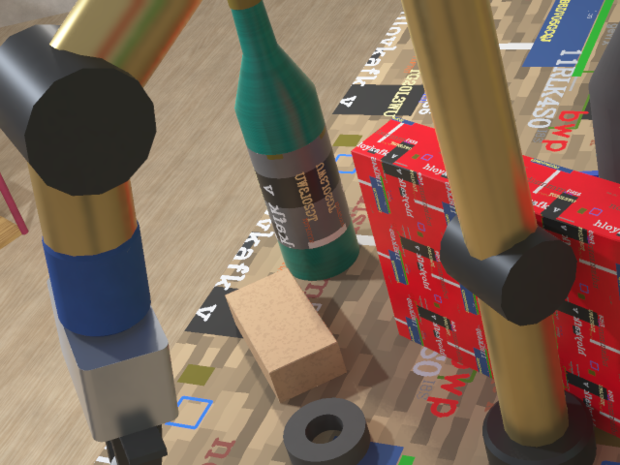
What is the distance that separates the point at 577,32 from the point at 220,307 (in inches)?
22.52

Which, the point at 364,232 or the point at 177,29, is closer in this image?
the point at 177,29

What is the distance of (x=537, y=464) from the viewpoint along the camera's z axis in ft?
2.759

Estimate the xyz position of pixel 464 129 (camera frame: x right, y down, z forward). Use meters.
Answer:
(0.092, -0.061, 0.685)

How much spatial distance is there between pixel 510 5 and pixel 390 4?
59.84 inches

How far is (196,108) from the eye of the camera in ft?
9.121

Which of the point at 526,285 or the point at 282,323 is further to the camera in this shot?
the point at 282,323

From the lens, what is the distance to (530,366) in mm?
804

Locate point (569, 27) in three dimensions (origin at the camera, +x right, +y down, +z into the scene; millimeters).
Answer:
(313, -247, 1396)

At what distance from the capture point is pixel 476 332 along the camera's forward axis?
3.090ft

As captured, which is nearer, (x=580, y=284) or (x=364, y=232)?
(x=580, y=284)

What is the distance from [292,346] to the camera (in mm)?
1001

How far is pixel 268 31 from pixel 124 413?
0.479 m

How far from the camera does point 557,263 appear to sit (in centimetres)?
75.3

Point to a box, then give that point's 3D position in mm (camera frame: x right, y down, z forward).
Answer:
[286, 334], at (-21, 90, 1015)

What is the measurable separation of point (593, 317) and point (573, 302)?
0.69 inches

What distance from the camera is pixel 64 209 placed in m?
0.558

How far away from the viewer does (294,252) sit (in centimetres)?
111.2
